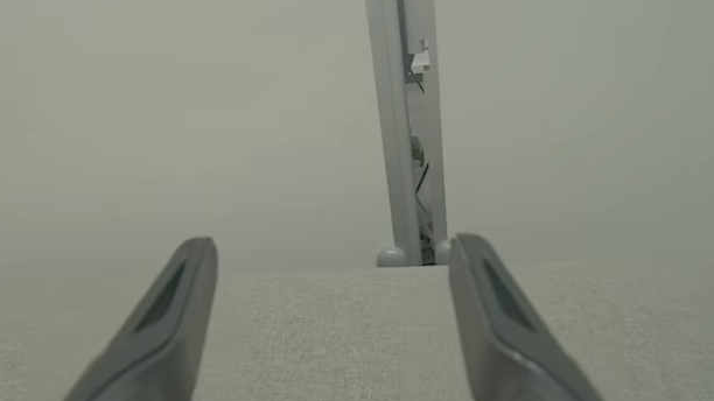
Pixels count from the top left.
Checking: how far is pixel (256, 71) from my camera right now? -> 683 millimetres
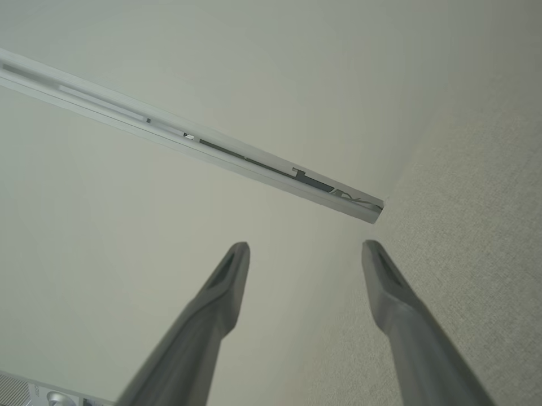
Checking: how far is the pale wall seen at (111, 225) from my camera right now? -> 796 millimetres
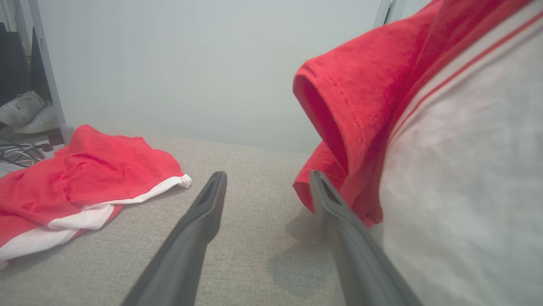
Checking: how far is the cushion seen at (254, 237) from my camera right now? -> 237 millimetres
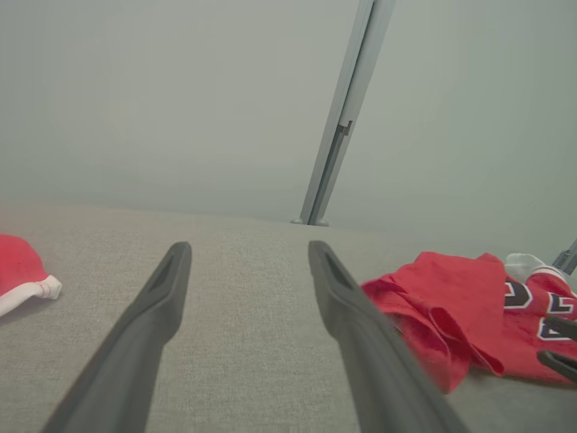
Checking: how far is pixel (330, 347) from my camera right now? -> 244 millimetres
